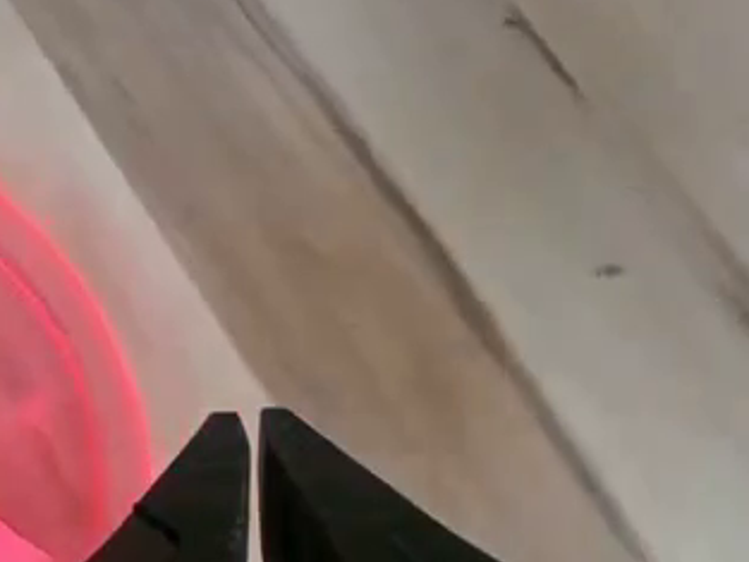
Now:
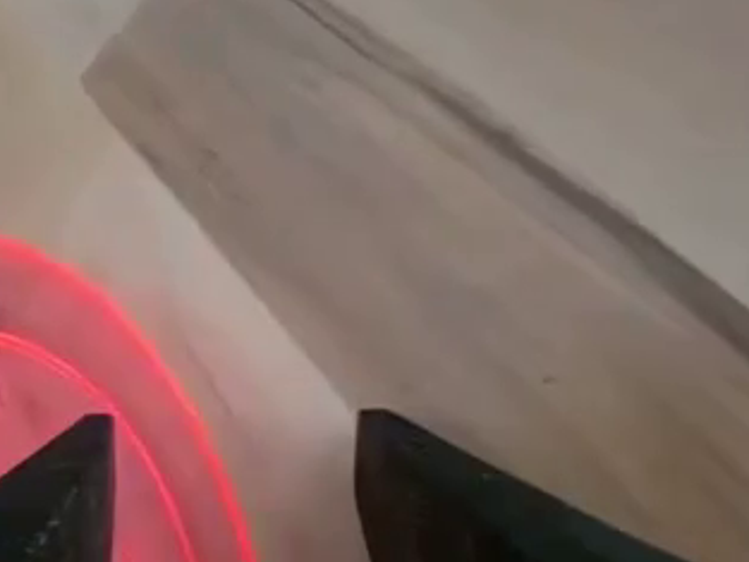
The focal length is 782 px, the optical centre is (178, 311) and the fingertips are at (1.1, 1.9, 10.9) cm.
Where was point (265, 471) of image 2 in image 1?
[150, 352]
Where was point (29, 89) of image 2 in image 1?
out of view
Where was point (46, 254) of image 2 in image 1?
out of view
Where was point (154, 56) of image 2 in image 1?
out of view
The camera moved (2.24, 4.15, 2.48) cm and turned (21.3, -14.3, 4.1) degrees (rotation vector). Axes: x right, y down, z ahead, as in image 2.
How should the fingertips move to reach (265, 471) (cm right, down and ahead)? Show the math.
Same point in image 1: (150, 352)
Lens distortion: small
Corrected for the turn = (150, 352) rotated by (-21.3, 14.3, -4.1) degrees = (372, 665)
Disparity in y = 665 - 471 = 194 px
Pixels from centre = 665 - 311 = 354 px
Depth = (focal length × move down - pixels from centre × move ahead) / disparity = (782 × 4.15 - 354 × 2.48) / 194 = (3245.3 - 877.92) / 194 = 2367.38 / 194 = 12.2 cm
Right of the camera = (x - centre x) × depth / focal length = (265 - 178) × 12.2 / 782 = 1.4 cm
Down from the camera = (y - centre y) × depth / focal length = (471 - 311) × 12.2 / 782 = 2.5 cm
Offset = (right, down, depth) - fingertips = (1.4, 2.5, 12.2) - (1.1, 1.9, 10.9) = (0.3, 0.6, 1.3) cm
Between the fingers? maybe
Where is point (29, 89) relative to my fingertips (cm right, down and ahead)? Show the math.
Same point in image 1: out of view, so can't triangulate
Estimated depth ≈ 15.8 cm
Right of the camera = (x - centre x) × depth / focal length = (29 - 178) × 15.8 / 782 = -3.0 cm
Down from the camera = (y - centre y) × depth / focal length = (89 - 311) × 15.8 / 782 = -4.5 cm
Offset = (right, down, depth) - fingertips = (-3.0, -4.5, 15.8) - (1.1, 1.9, 10.9) = (-4.1, -6.4, 4.9) cm
Between the fingers? no
